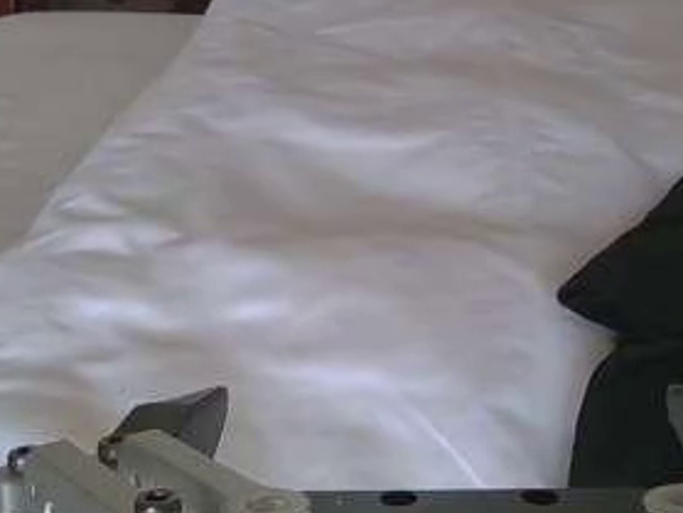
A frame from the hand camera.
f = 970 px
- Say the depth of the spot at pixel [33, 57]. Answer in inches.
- 55.3 in
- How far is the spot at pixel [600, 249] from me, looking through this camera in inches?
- 19.9 in
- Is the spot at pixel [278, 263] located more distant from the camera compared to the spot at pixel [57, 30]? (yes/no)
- no
